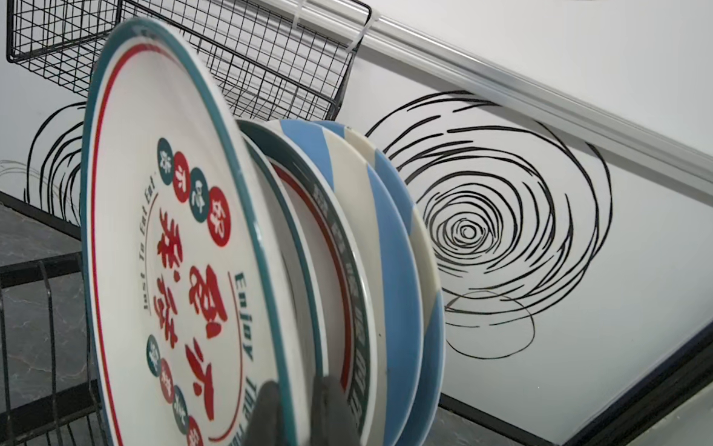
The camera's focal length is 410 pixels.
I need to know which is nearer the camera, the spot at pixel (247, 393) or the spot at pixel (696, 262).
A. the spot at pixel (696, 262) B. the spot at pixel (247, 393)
B.
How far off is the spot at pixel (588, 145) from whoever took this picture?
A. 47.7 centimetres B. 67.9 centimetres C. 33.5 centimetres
A.
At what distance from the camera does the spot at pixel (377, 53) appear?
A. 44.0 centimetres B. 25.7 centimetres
A.
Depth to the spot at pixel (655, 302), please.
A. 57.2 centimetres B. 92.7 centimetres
A.
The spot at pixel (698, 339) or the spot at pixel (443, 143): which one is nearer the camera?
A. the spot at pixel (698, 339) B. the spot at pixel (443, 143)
B.
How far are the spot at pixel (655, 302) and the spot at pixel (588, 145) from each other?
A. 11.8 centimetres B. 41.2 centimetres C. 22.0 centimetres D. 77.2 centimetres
C.
